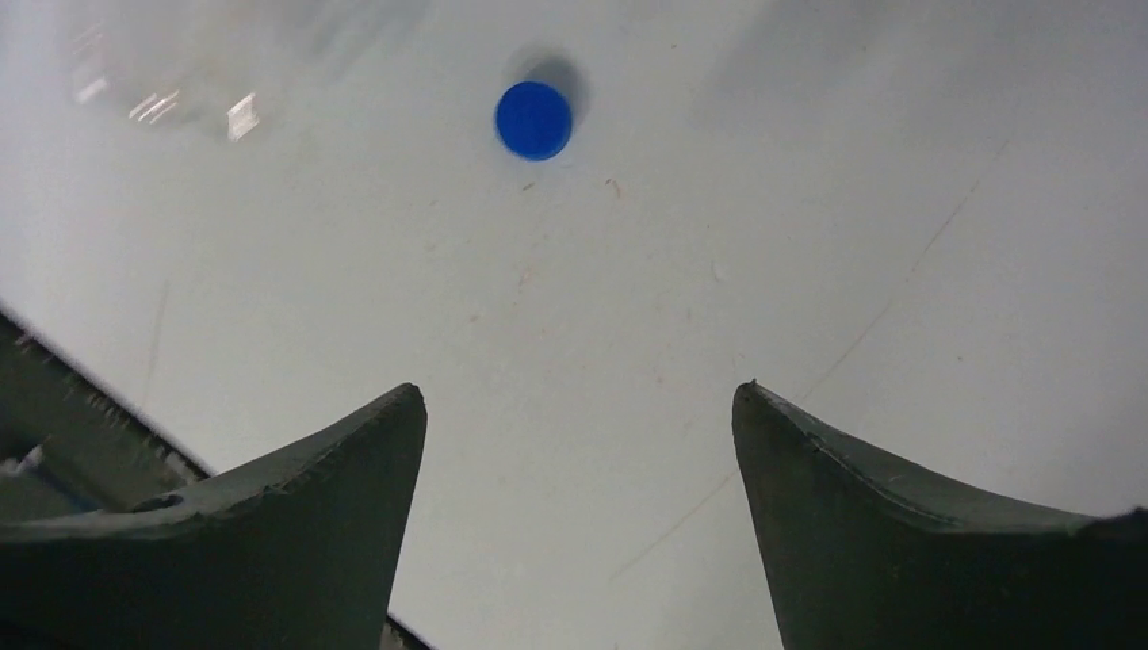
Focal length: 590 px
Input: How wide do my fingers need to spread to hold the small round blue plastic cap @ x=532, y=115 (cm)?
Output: 3.0
